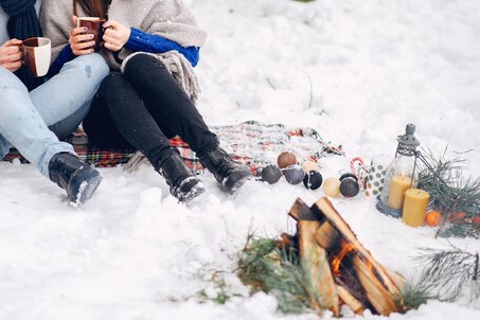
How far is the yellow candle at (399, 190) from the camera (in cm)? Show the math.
Opposite edges: (404, 175), (391, 208)
Physical span ~ 17.2 cm
Apparent span = sqrt((404 - 391)**2 + (208 - 175)**2) = 35 px
Focal length ~ 650 px
Depth = focal length * physical span / apparent span = 650 * 17.2 / 35 = 319.4 cm
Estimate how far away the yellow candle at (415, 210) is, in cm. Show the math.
Opposite edges: (418, 188), (412, 227)
Physical span ~ 18.3 cm
Apparent span = sqrt((418 - 412)**2 + (227 - 188)**2) = 39 px
Depth = focal length * physical span / apparent span = 650 * 18.3 / 39 = 305.0 cm
